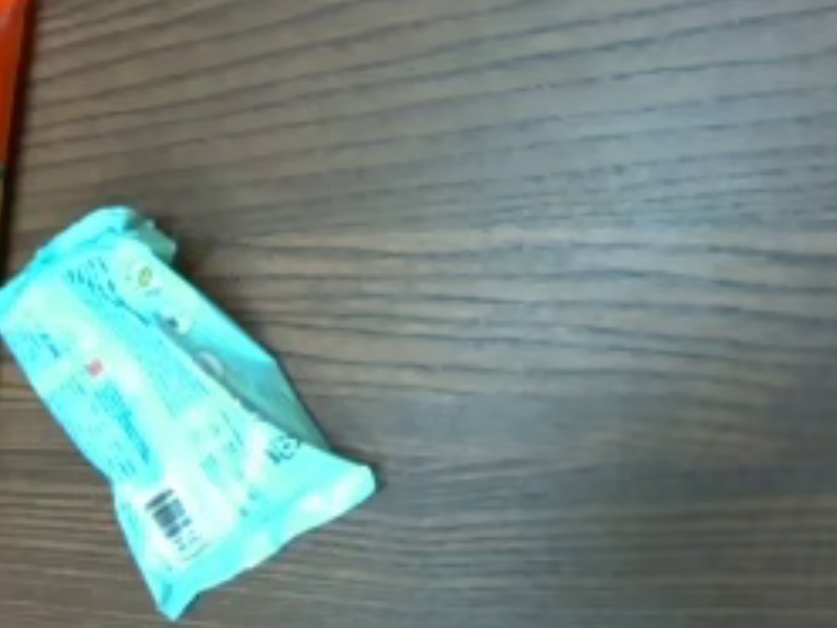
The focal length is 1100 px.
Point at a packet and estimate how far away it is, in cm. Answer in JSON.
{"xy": [160, 386], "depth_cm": 35.4}
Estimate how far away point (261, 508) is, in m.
0.349
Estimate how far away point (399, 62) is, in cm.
35.6
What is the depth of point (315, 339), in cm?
36.7
